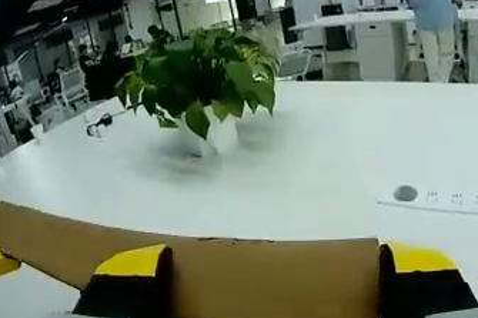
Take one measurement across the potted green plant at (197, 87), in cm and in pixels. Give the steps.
Physical size ≈ 26.5 cm
Edges: (170, 127), (237, 31)
Apparent size = √((237 - 170)² + (127 - 31)²) = 117 px
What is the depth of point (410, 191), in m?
0.445
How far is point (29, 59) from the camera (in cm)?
446.9
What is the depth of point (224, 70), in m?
0.603
